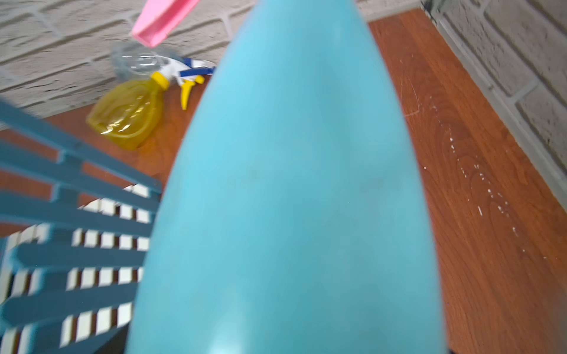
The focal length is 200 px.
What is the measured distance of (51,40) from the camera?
1.221 feet

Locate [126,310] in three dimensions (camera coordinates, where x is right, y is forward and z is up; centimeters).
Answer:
(-20.1, 27.2, -17.5)

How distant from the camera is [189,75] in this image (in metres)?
0.39

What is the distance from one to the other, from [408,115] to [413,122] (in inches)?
0.57

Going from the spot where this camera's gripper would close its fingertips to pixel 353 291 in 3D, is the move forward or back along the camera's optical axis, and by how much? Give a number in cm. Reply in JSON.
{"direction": "back", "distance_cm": 4.4}

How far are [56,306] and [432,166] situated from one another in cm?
44.7

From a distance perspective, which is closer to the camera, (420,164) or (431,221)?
(431,221)

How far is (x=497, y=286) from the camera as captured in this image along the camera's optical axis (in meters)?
0.22

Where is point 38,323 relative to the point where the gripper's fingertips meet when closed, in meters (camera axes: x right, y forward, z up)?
(-0.187, 0.063, -0.061)

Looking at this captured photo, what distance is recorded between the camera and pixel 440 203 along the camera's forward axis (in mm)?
266

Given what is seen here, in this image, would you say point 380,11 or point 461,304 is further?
point 380,11

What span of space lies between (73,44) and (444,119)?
0.68 m

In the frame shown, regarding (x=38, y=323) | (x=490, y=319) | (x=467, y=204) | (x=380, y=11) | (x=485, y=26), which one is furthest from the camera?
(x=380, y=11)

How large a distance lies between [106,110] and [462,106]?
0.59 m

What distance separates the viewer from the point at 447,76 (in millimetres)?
337

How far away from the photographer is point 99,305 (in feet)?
0.66

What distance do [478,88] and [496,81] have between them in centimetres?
2.0

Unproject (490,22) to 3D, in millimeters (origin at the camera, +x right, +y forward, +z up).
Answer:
(327, 300, 213)

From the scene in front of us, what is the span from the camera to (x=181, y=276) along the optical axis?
54 millimetres

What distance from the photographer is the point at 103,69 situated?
0.44 meters

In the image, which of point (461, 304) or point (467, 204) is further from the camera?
point (467, 204)

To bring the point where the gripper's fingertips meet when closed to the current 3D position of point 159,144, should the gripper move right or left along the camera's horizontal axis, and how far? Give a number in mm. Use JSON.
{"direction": "left", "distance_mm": 228}

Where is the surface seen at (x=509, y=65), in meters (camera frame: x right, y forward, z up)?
(0.338, 0.284, 0.144)

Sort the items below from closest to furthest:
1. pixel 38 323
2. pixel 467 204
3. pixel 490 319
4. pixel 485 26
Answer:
pixel 38 323, pixel 490 319, pixel 467 204, pixel 485 26

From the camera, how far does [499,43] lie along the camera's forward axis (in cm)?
29.1

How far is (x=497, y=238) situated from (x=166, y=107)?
577 mm

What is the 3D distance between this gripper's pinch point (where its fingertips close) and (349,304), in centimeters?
5.2
